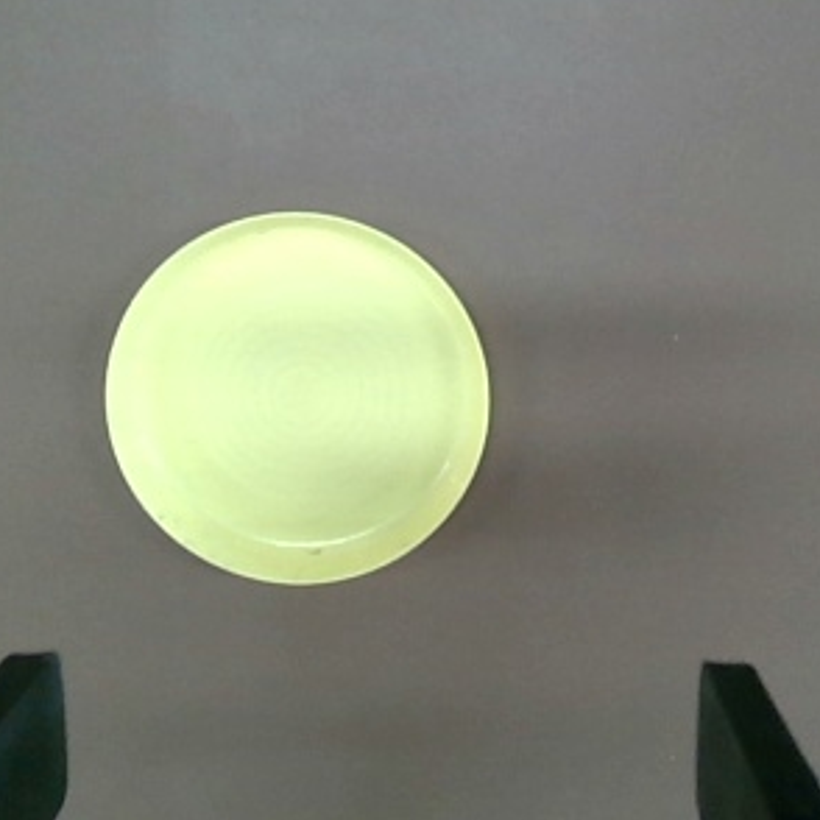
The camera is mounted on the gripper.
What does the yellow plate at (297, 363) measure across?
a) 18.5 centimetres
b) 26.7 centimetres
a

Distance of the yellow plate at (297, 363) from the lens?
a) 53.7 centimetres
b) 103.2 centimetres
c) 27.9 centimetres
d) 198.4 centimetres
a

